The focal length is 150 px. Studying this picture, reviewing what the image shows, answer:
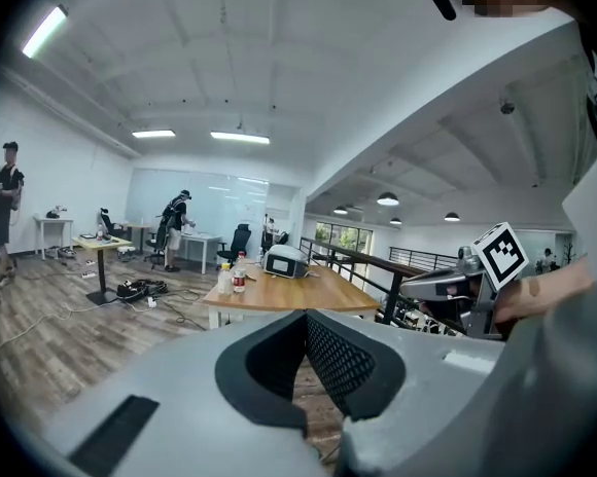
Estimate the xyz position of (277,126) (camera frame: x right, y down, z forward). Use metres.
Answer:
(-0.551, -2.748, 3.310)

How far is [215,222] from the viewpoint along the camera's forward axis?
3.866 meters

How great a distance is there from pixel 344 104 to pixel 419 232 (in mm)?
6851

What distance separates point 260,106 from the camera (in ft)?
9.060

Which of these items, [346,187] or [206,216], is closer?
[206,216]

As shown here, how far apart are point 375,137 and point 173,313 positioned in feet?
9.902

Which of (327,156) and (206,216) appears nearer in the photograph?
(327,156)

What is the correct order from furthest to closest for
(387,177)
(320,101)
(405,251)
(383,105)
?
(405,251), (387,177), (320,101), (383,105)

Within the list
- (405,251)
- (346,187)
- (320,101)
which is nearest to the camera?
(320,101)

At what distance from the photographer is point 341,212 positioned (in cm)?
611.5

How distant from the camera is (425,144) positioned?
2.753m

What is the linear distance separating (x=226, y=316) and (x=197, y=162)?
4.118 meters

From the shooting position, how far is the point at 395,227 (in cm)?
767.0

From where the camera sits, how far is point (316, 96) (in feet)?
7.598

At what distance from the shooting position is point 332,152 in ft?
8.359

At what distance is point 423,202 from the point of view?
581.7 centimetres

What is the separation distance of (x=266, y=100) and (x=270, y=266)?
3.416m

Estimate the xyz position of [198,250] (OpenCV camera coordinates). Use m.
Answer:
(-2.713, 0.337, 3.845)

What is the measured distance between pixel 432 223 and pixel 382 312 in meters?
6.815

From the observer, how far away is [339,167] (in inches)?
86.97

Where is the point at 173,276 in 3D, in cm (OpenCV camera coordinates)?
(-242.4, 74.6, 256.2)

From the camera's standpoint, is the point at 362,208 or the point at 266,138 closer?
the point at 266,138

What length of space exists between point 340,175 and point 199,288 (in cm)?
301.9
